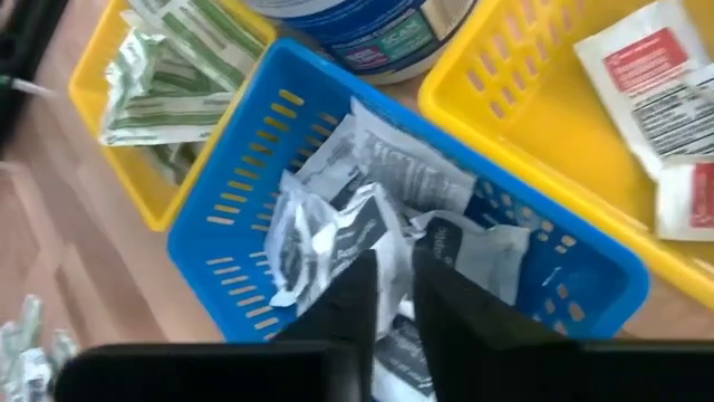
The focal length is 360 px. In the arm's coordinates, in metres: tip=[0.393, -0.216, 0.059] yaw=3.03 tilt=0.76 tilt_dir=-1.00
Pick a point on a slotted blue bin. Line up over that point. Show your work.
Slotted blue bin: at (241, 207)
Spot straight below the gripper: (456, 265)
Offset right in the picture ≈ -0.099 m
Offset up in the picture ≈ 0.030 m
Picture right, in the arm's axes = (cos(yaw), sin(yaw)) = (cos(3.03), sin(3.03)) = (-0.994, 0.111)
Picture up, in the arm's axes = (-sin(yaw), cos(yaw)) = (-0.111, -0.994)
Move = offset right × picture right + offset up × picture up = -0.099 × (-0.994, 0.111) + 0.030 × (-0.111, -0.994) = (0.095, -0.041) m
Target = tip + move = (0.393, -0.216) + (0.095, -0.041) = (0.488, -0.257) m
Distance to move = √(0.095² + (-0.041)²) = 0.103 m
Lined up to begin with (within 0.02 m)? 0.103 ≥ 0.02, so no
